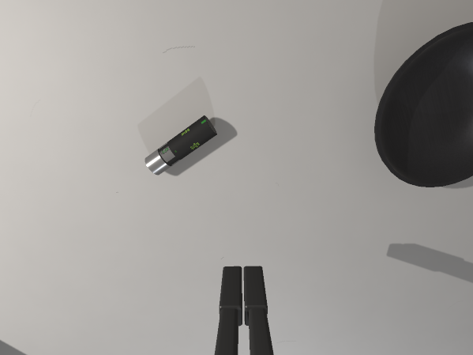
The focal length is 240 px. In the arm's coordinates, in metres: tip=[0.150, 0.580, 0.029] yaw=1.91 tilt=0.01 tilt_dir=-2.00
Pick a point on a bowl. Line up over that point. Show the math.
Bowl: at (454, 104)
Spot straight below the gripper: (242, 200)
Offset right in the image ≈ 0.176 m
Offset up in the image ≈ 0.084 m
Image right, in the arm's axes = (cos(yaw), sin(yaw)) = (cos(1.91), sin(1.91)) = (-0.333, 0.943)
Image up, in the arm's axes = (-sin(yaw), cos(yaw)) = (-0.943, -0.333)
Move = offset right × image right + offset up × image up = 0.176 × (-0.333, 0.943) + 0.084 × (-0.943, -0.333) = (-0.138, 0.138) m
Goal = tip + move = (0.150, 0.580) + (-0.138, 0.138) = (0.012, 0.718) m
Distance to move = √((-0.138)² + 0.138²) = 0.195 m
Lined up before moving (within 0.02 m)? 0.195 ≥ 0.02, so no
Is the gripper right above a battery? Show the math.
Battery: at (181, 145)
Spot straight below the gripper: (242, 200)
Offset right in the image ≈ -0.051 m
Offset up in the image ≈ 0.056 m
Image right, in the arm's axes = (cos(yaw), sin(yaw)) = (cos(1.91), sin(1.91)) = (-0.333, 0.943)
Image up, in the arm's axes = (-sin(yaw), cos(yaw)) = (-0.943, -0.333)
Move = offset right × image right + offset up × image up = -0.051 × (-0.333, 0.943) + 0.056 × (-0.943, -0.333) = (-0.036, -0.067) m
Goal = tip + move = (0.150, 0.580) + (-0.036, -0.067) = (0.114, 0.513) m
Distance to move = √((-0.036)² + (-0.067)²) = 0.076 m
Lined up (within 0.02 m)? 0.076 ≥ 0.02, so no
